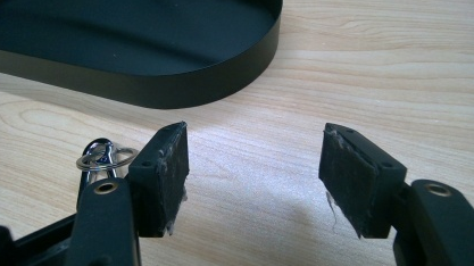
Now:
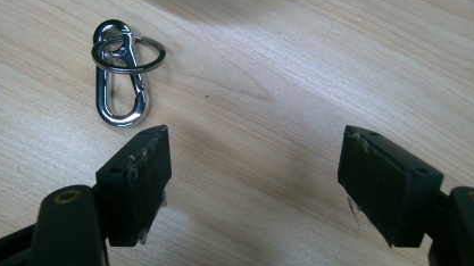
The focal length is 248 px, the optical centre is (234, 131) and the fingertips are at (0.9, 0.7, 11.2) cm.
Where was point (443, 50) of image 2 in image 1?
[372, 112]
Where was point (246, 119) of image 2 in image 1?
[213, 200]
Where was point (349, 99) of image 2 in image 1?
[304, 163]
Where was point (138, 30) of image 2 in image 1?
[119, 143]
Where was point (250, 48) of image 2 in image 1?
[210, 140]
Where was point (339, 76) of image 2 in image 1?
[290, 147]
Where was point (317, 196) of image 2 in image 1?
out of view
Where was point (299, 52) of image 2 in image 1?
[251, 136]
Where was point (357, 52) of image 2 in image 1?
[300, 127]
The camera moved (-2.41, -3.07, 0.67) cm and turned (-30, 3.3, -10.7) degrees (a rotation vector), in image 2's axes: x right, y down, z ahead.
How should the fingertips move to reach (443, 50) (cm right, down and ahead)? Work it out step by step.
In image 1: (372, 112)
Lens distortion: small
Corrected for the turn = (372, 112) rotated by (30, -3.3, 10.7) degrees = (389, -3)
Disparity in x = 389 - 443 = -54 px
Pixels from centre = 389 - 234 = 155 px
Depth = (focal length * move right - pixels from centre * move ahead) / disparity = (248 * (-2.41) - 155 * 0.67) / (-54) = (-597.68 - 103.85) / (-54) = -701.53 / (-54) = 13.0 cm
Right of the camera ≈ 11.1 cm
Down from the camera ≈ -4.3 cm
Offset = (right, down, depth) - fingertips = (11.1, -4.3, 13.0) - (0.9, 0.7, 11.2) = (10.2, -5.0, 1.8) cm
Between the fingers? no
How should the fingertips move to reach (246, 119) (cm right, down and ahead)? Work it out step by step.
In image 1: (213, 200)
Lens distortion: small
Corrected for the turn = (213, 200) rotated by (30, -3.3, 10.7) degrees = (198, 61)
Disparity in y = 61 - 119 = -58 px
Pixels from centre = 61 - 131 = -70 px
Depth = (focal length * move down - pixels from centre * move ahead) / disparity = (248 * (-3.07) - (-70) * 0.67) / (-58) = (-761.36 - (-46.9)) / (-58) = -714.46 / (-58) = 12.3 cm
Right of the camera = (x - centre x) * depth / focal length = (246 - 234) * 12.3 / 248 = 0.6 cm
Down from the camera = (y - centre y) * depth / focal length = (119 - 131) * 12.3 / 248 = -0.6 cm
Offset = (right, down, depth) - fingertips = (0.6, -0.6, 12.3) - (0.9, 0.7, 11.2) = (-0.3, -1.3, 1.1) cm
Between the fingers? maybe
